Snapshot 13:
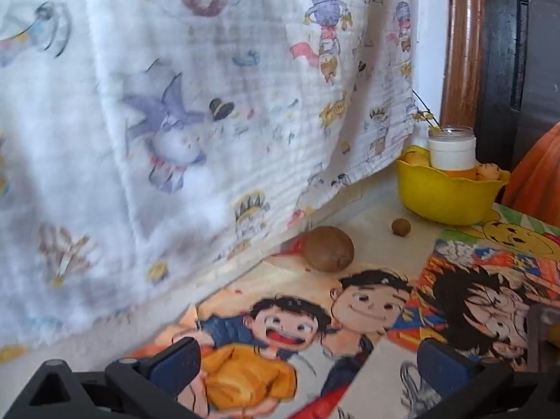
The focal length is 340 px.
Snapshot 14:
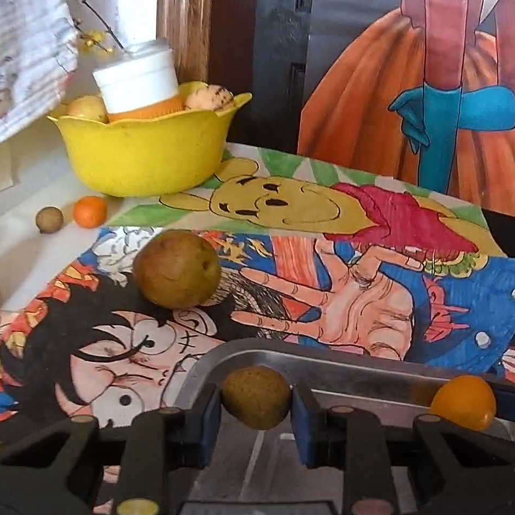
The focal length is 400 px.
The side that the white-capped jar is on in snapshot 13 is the right.
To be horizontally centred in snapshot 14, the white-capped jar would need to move right.
